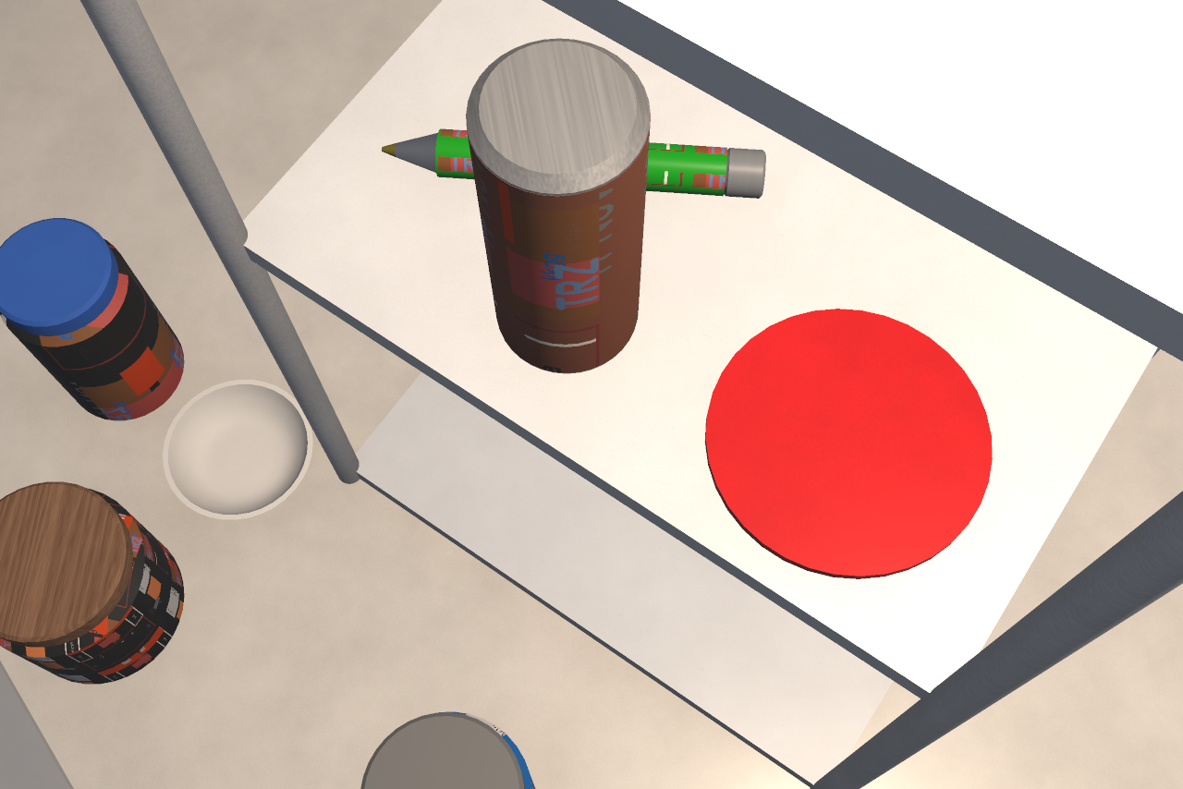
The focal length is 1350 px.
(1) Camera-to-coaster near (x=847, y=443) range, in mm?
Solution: 482 millimeters.
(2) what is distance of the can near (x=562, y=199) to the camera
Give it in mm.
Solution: 379 millimeters.
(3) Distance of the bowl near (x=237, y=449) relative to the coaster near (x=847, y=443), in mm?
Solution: 417 millimeters.
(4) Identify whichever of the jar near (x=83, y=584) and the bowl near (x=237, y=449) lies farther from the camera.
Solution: The bowl.
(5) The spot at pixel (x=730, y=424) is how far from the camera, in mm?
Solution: 485 millimeters.
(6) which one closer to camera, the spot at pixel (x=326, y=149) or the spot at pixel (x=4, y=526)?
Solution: The spot at pixel (x=326, y=149).
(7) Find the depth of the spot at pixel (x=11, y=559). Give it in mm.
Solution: 656 millimeters.
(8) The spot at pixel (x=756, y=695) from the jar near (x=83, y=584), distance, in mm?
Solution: 345 millimeters.
